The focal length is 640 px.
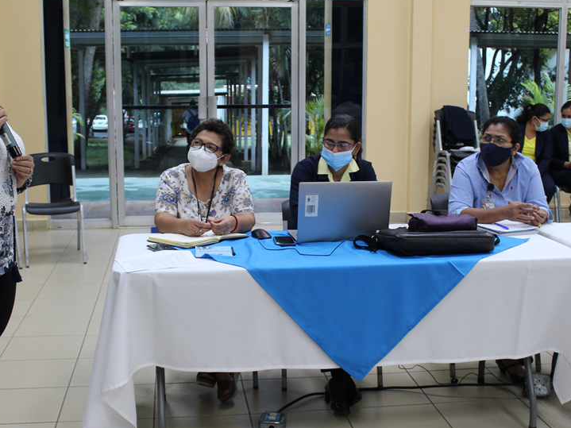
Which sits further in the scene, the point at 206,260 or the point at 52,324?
the point at 52,324

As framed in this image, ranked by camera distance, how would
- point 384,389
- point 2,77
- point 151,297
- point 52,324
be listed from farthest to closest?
1. point 2,77
2. point 52,324
3. point 384,389
4. point 151,297

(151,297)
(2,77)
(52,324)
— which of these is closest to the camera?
(151,297)

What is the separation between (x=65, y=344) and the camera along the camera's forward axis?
11.4ft

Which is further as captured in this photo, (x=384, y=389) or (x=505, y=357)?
(x=384, y=389)

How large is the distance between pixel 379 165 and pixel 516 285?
461 cm

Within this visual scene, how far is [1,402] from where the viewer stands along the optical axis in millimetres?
2727

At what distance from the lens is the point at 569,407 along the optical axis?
2.66 meters

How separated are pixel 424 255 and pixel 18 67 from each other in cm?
537

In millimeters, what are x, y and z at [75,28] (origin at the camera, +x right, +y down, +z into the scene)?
(-2140, -1892, 6570)

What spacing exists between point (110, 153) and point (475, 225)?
4.97 metres

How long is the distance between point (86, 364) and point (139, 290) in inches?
48.3

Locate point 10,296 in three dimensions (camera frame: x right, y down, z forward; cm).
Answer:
(-86, 26, 203)

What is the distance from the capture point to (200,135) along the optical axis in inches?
118

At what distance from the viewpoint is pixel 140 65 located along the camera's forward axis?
670 centimetres

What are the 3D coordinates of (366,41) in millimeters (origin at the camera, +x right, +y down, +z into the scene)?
(857, -1820, 6740)

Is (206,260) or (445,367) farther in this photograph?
(445,367)

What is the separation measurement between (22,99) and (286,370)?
476 cm

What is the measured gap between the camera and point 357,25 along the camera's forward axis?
22.3ft

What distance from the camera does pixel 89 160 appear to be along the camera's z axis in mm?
6810

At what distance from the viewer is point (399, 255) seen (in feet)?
7.87

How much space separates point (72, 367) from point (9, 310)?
47.5 inches

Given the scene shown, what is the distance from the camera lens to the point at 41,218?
22.1 feet
